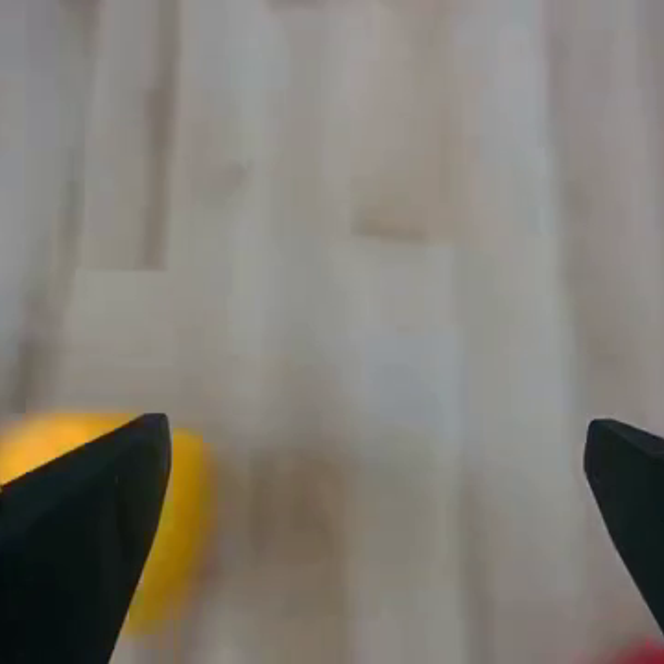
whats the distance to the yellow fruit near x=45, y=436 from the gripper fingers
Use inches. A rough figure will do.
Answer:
6
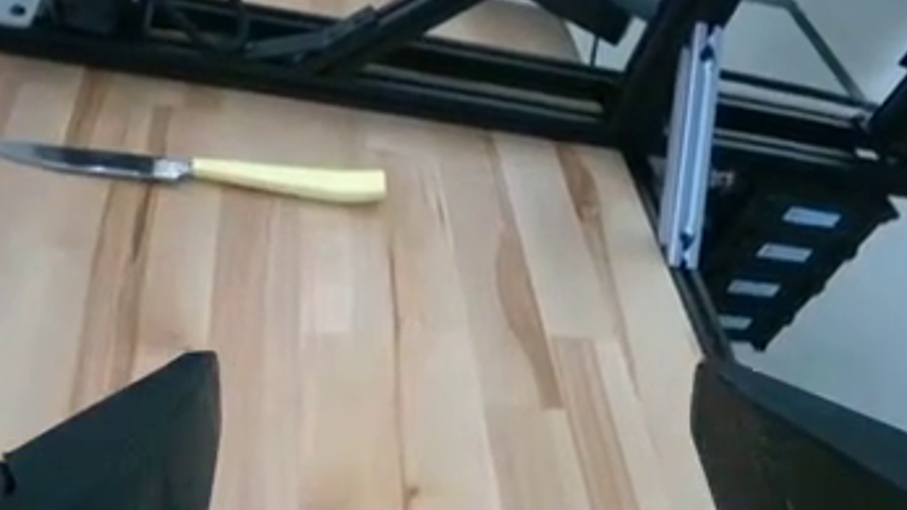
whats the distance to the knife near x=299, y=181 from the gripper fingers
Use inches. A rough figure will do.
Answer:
15
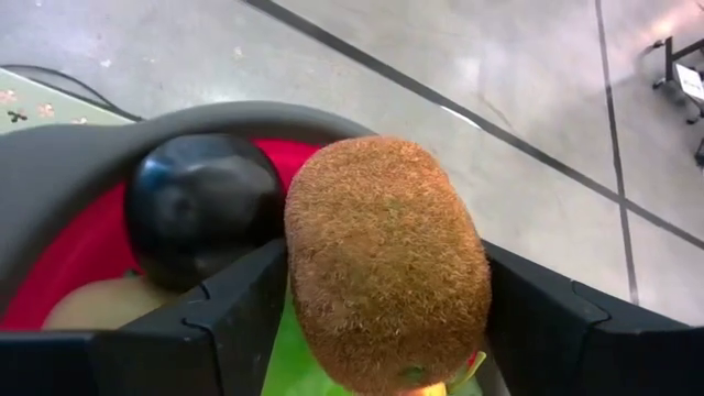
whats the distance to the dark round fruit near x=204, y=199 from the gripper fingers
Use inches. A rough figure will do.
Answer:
2
